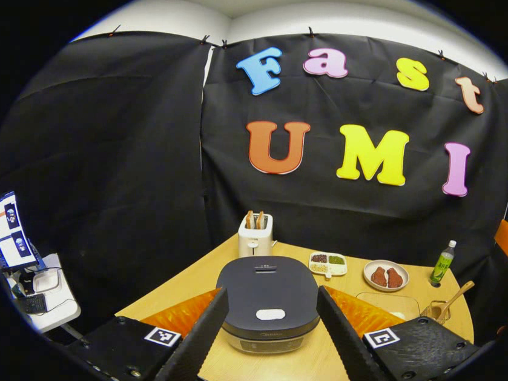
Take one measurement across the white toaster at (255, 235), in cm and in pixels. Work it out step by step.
True span ≈ 11.5 cm
Edge pixels: (238, 235), (272, 235)
Span in pixels = 272 − 238 = 34 px
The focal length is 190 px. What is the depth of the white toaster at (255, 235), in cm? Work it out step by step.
Distance from the camera = focal length × true span / span in pixels = 190 × 11.5 / 34 = 64.3 cm
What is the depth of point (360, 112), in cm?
70.7
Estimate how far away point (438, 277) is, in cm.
49.1
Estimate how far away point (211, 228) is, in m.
1.117
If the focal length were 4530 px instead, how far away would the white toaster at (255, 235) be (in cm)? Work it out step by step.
Distance from the camera = focal length × true span / span in pixels = 4530 × 11.5 / 34 = 1532.2 cm
